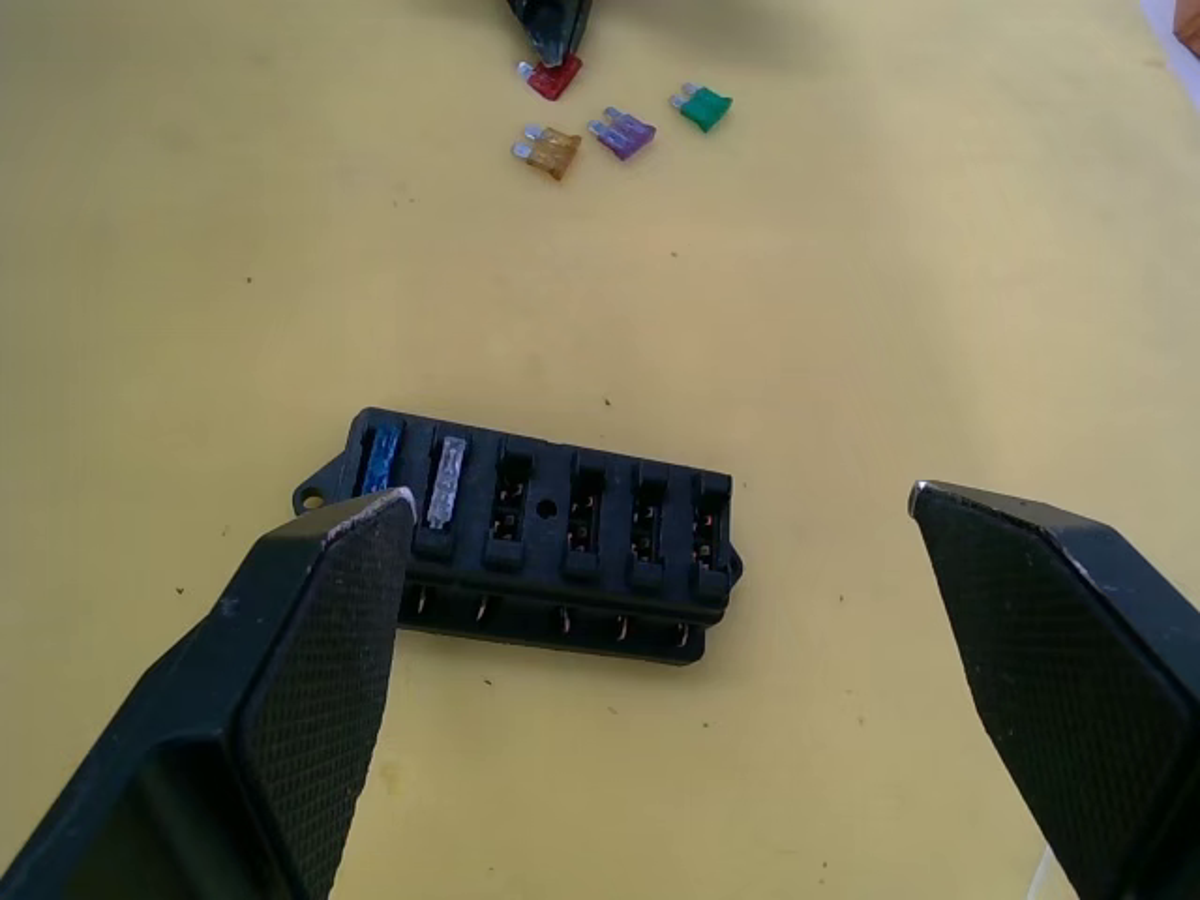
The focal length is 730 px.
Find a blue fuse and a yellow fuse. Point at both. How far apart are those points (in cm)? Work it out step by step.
Blue fuse: pixel (627, 132), depth ~ 24.9 cm
Yellow fuse: pixel (552, 149), depth ~ 23.8 cm
Gap in the image plane ~ 2.7 cm
Depth gap = 24.9 - 23.8 = 1.1 cm
Total distance = sqrt(gap in the image plane**2 + depth gap**2) = sqrt(2.7**2 + 1.1**2) = 2.9 cm
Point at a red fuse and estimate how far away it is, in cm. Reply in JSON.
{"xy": [548, 79], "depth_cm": 24.9}
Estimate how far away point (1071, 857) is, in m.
0.07
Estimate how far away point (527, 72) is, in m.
0.25
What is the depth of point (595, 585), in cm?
16.4
